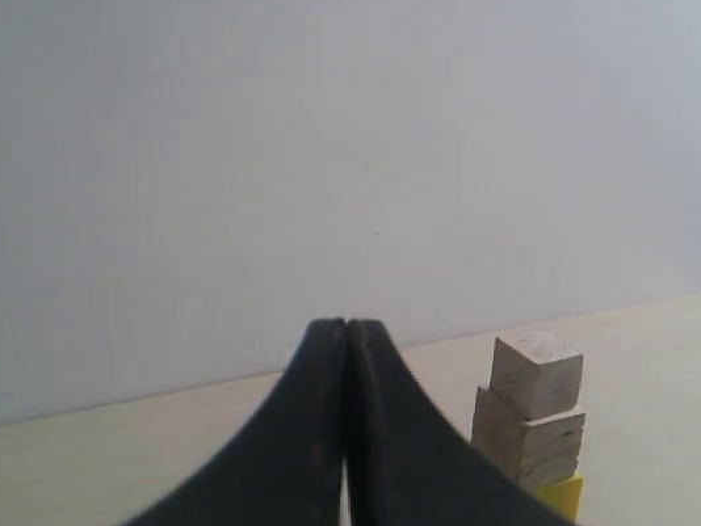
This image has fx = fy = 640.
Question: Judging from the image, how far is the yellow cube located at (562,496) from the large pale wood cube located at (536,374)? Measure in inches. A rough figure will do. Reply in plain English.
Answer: The straight-line distance between the yellow cube located at (562,496) and the large pale wood cube located at (536,374) is 4 inches.

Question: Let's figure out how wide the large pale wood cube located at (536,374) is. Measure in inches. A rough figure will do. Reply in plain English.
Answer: In reality, the large pale wood cube located at (536,374) is 2 inches wide.

